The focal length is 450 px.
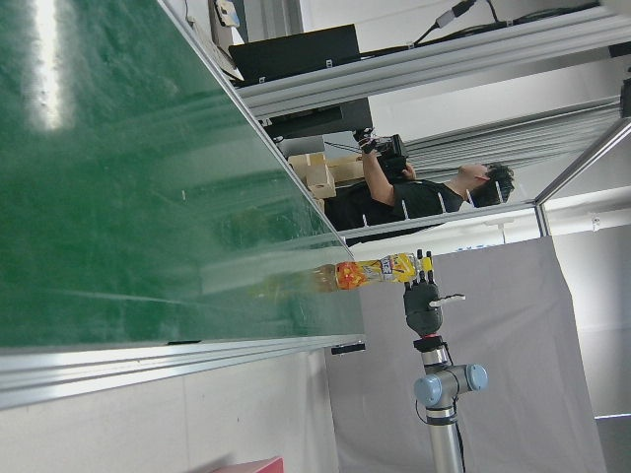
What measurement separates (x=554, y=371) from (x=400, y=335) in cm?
55.4

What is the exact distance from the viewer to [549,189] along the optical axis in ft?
5.202

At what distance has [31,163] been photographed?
177 mm

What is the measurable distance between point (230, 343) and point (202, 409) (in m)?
0.441

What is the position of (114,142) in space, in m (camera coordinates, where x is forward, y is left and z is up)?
(0.237, 0.106, 0.049)

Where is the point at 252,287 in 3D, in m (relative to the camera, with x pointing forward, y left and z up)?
(0.439, 0.062, -0.049)

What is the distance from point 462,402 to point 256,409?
1013 millimetres

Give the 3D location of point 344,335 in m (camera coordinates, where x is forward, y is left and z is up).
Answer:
(1.052, -0.063, -0.230)

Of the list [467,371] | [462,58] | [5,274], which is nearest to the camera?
[5,274]

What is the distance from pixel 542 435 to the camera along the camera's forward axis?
1597mm

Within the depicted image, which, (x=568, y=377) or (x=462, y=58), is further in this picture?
(x=568, y=377)

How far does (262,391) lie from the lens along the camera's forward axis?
102.5 centimetres

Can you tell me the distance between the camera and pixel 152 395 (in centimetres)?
61.0

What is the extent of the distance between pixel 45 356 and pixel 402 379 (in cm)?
168.4

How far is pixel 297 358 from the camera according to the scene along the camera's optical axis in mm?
1380

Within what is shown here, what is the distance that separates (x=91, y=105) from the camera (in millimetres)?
221

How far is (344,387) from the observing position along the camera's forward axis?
1772 mm

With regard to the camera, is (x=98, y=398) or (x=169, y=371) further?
(x=98, y=398)

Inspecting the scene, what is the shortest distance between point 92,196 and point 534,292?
175.8cm

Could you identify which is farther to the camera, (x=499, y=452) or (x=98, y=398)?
(x=499, y=452)

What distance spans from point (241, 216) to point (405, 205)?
5.529ft

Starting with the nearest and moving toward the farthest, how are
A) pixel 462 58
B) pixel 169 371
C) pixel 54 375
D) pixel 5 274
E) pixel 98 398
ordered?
1. pixel 5 274
2. pixel 54 375
3. pixel 169 371
4. pixel 98 398
5. pixel 462 58

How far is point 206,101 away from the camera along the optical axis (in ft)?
1.274
